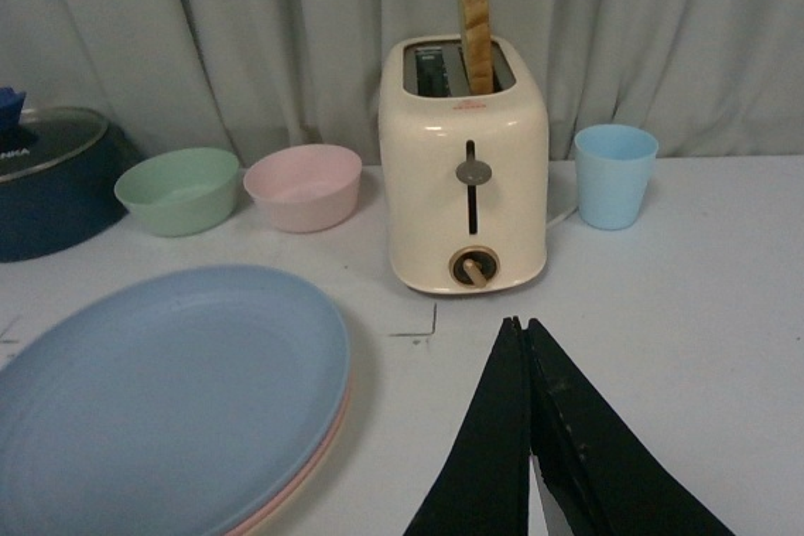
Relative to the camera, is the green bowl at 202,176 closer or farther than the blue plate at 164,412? farther
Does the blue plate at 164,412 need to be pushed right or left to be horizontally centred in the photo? right
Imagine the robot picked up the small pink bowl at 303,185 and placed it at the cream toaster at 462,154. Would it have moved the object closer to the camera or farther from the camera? closer
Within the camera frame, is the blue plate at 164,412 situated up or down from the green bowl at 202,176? down
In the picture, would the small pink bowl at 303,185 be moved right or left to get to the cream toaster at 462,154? right
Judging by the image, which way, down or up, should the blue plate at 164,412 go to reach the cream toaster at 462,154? up
